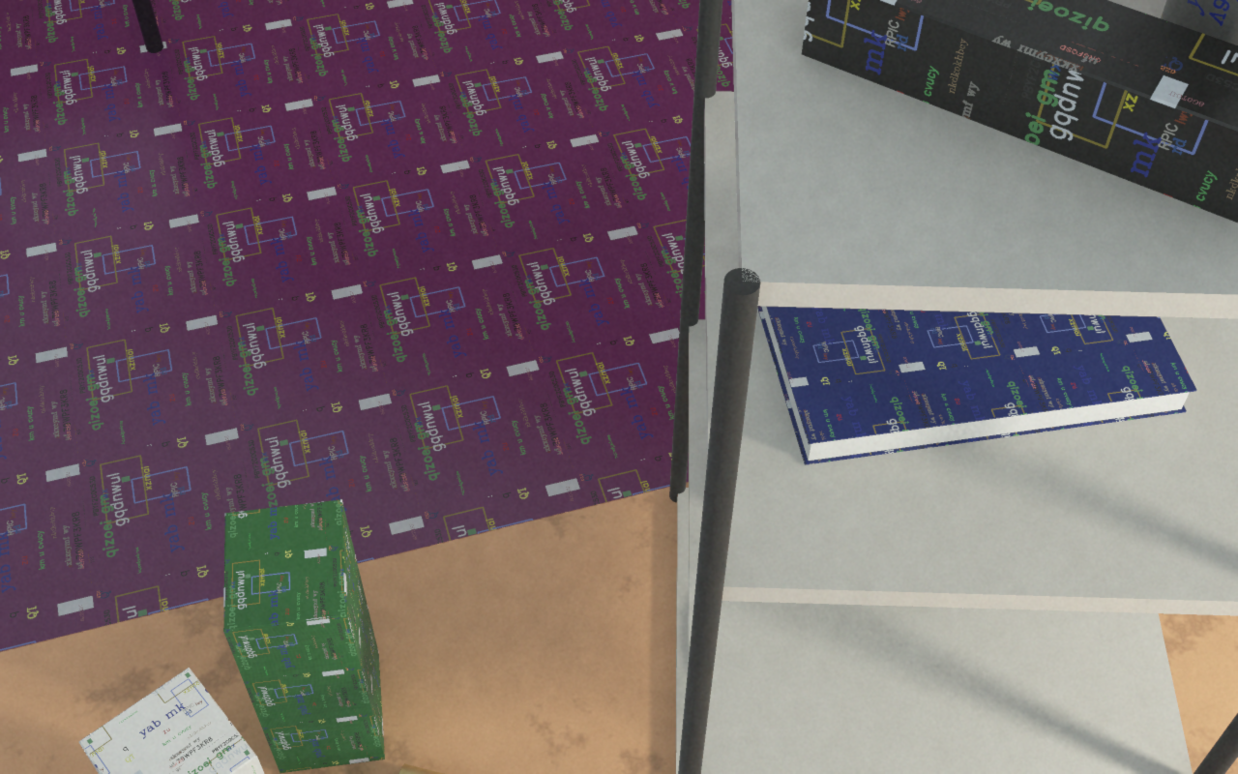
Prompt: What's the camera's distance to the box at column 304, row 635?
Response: Approximately 88.3 cm.

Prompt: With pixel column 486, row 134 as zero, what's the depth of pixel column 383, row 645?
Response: Approximately -130.1 cm.

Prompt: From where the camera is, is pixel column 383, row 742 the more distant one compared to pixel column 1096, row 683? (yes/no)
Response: Yes.

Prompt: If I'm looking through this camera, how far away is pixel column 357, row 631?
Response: Approximately 92.8 cm.

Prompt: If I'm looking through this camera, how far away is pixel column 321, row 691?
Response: Approximately 93.9 cm.

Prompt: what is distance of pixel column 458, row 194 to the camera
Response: Approximately 230.0 cm.

